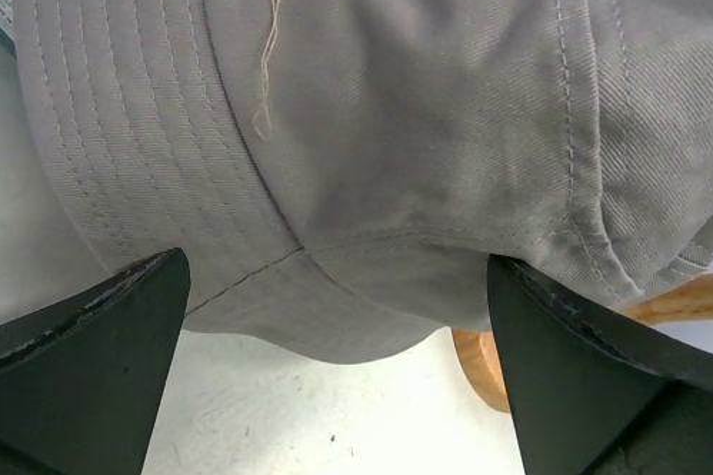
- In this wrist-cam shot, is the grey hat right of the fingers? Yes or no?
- Yes.
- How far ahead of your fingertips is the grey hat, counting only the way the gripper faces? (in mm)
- 15mm.
